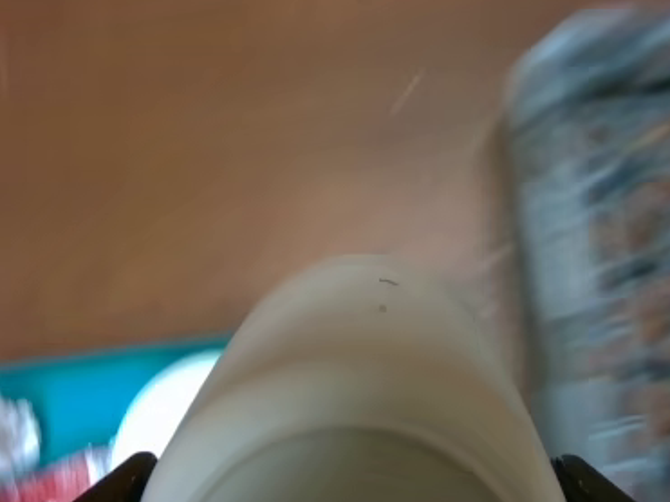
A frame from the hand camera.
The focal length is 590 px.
How much farther the spot at pixel (x=170, y=235) is than the spot at pixel (x=335, y=365) from the camera: 316 mm.
The z-distance from the camera to the spot at pixel (x=215, y=116) is 397 mm.
Looking through the camera, the spot at pixel (x=237, y=154) is about 390 mm away.
The spot at pixel (x=156, y=262) appears at a camera distance of 385 mm.
Of the spot at pixel (x=208, y=65) and the spot at pixel (x=356, y=387), the one nearer the lens is the spot at pixel (x=356, y=387).
Taking depth into account, the spot at pixel (x=170, y=235) and the spot at pixel (x=208, y=65) are 118 mm apart.
